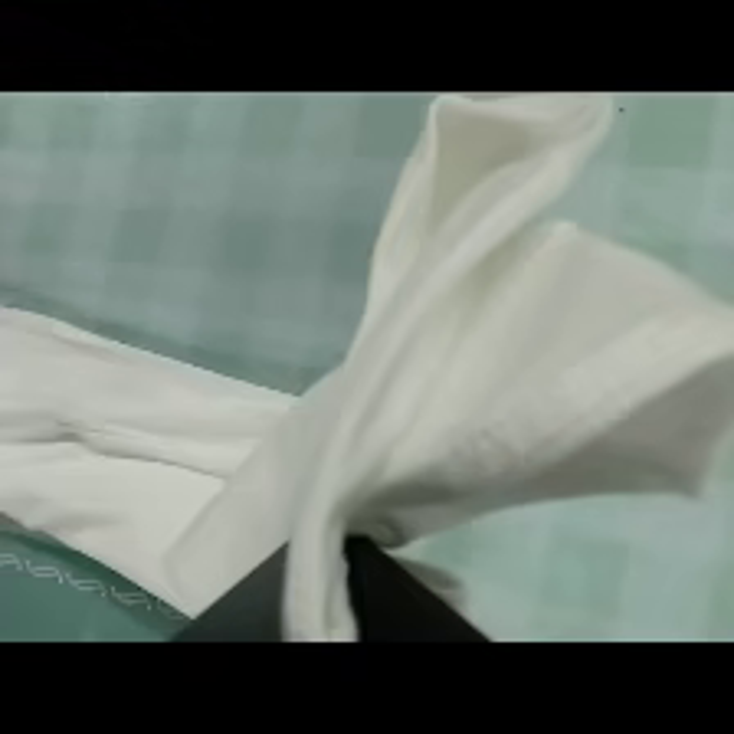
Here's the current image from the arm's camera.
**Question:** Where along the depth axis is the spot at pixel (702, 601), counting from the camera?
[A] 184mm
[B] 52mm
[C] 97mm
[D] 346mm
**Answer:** [D] 346mm

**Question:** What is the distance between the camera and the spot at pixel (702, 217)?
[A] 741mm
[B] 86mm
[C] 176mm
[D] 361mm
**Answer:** [D] 361mm

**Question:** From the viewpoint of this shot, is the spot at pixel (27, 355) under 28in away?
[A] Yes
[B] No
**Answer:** [A] Yes

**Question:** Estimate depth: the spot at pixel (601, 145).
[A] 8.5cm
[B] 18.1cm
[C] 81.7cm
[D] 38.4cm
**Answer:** [D] 38.4cm

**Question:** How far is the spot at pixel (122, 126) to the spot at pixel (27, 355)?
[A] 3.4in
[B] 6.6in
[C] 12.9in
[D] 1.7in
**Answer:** [B] 6.6in

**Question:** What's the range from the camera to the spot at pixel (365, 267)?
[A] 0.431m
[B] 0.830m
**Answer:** [A] 0.431m

